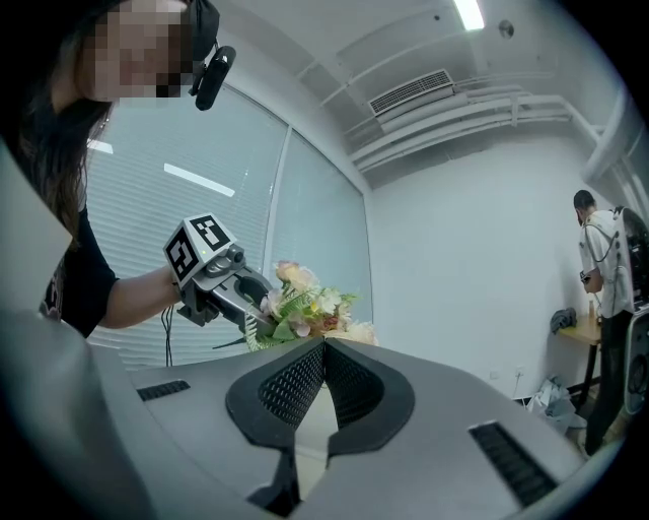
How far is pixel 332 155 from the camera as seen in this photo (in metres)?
1.325

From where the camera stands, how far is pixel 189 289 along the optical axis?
157 millimetres

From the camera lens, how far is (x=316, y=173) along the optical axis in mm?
1102

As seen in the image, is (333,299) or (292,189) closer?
(333,299)

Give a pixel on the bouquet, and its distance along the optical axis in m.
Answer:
(304,305), 0.176 m

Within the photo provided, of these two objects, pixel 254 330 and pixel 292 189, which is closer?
pixel 254 330

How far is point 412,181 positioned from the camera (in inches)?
64.50

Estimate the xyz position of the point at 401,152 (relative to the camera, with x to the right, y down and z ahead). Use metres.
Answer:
(0.873, -1.235, 1.473)

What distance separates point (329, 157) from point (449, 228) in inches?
53.28

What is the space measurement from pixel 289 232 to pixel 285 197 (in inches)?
8.18

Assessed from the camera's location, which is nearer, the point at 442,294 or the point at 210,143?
the point at 210,143

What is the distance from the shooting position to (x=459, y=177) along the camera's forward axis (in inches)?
49.31

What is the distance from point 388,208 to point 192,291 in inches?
77.87

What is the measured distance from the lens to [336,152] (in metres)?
1.404

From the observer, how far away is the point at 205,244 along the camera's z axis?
6.53 inches

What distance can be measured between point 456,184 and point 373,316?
5.521 feet

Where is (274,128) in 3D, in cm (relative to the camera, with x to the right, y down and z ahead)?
(-35.3, -88.9, 83.1)

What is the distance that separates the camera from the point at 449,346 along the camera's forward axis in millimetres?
1023
